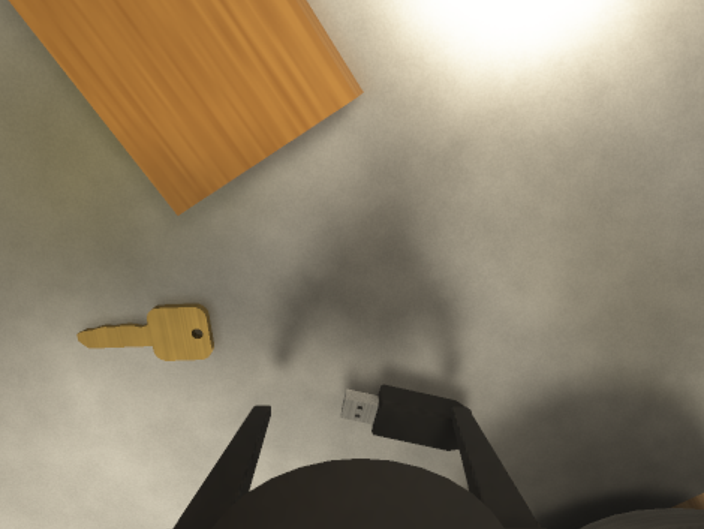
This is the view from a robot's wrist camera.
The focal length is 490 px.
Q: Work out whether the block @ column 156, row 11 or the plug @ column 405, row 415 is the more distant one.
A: the plug
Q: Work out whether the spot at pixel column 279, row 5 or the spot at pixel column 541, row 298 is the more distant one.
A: the spot at pixel column 541, row 298
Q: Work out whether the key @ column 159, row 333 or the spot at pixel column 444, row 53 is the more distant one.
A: the key @ column 159, row 333
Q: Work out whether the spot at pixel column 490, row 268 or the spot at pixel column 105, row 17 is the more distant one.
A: the spot at pixel column 490, row 268
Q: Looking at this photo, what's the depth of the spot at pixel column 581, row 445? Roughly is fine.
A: About 187mm from the camera.
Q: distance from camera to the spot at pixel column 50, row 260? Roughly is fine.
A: 173mm.
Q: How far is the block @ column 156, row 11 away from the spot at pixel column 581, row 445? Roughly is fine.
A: roughly 197mm
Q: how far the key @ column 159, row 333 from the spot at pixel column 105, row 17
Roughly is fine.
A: It's about 104mm.
